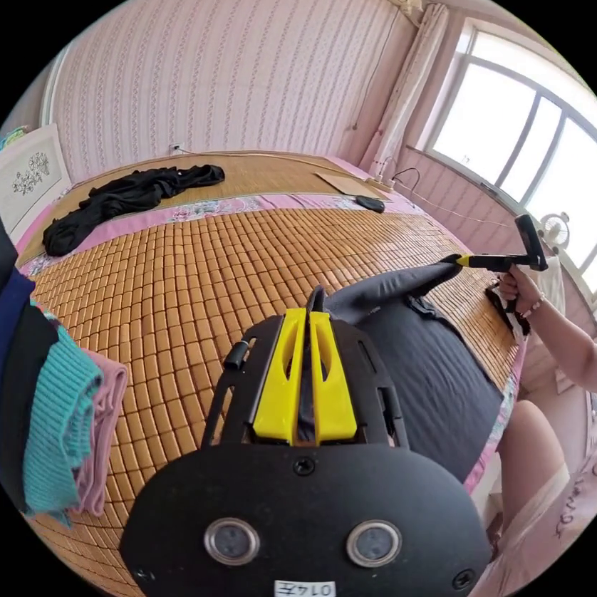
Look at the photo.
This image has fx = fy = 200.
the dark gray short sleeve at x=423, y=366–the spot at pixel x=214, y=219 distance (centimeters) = 63.6
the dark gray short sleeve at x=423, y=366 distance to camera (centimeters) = 32.9
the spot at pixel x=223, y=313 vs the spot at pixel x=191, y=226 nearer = spot at pixel x=223, y=313
